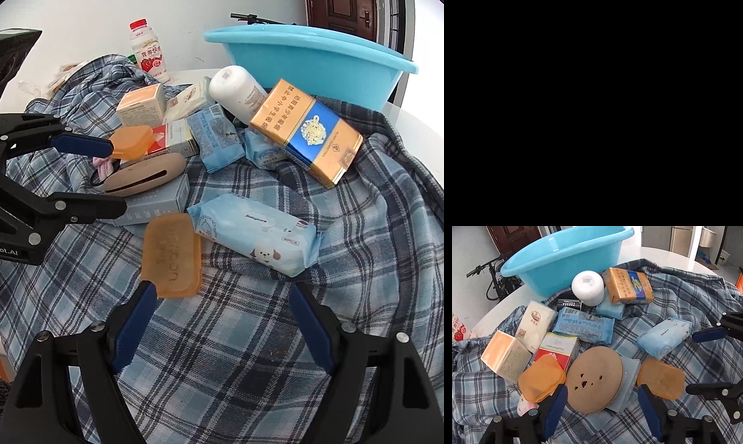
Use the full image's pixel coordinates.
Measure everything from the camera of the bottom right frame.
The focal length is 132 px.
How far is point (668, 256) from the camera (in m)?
0.330
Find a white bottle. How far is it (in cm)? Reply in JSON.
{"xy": [588, 285], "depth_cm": 13.9}
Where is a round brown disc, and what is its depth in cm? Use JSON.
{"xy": [595, 378], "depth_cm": 13.8}
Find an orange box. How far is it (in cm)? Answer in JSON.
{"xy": [504, 355], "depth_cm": 14.3}
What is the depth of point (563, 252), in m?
0.128
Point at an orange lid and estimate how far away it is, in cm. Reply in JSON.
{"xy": [541, 378], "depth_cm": 14.1}
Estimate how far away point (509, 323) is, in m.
0.216
